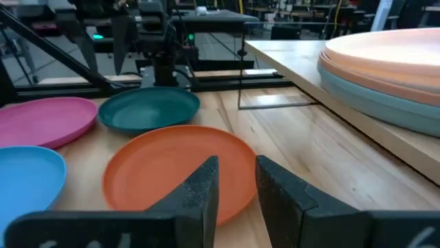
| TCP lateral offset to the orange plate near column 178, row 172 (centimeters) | left: 7.0 |
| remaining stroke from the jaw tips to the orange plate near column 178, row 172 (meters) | 0.180 |
